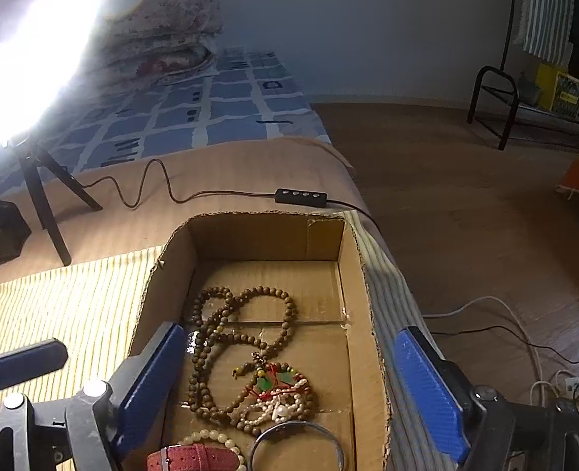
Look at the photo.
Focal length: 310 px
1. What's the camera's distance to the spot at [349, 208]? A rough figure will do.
42cm
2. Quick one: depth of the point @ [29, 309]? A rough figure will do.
29cm
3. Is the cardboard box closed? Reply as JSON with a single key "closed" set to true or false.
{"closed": false}
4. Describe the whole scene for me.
An open cardboard box holding strings of brown beads and a few other small items sits in a room with a brown floor. Behind it is a bed or mattress with a blue patterned cover, and a bright light on a stand is at the upper left. Black gripper parts with blue pads show at the lower left and right, and cables run across the surface behind the box and over the floor on the right.
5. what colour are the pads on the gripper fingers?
Blue
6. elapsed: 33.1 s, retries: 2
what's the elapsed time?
33.1 s
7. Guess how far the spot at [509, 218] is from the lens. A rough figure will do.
90cm
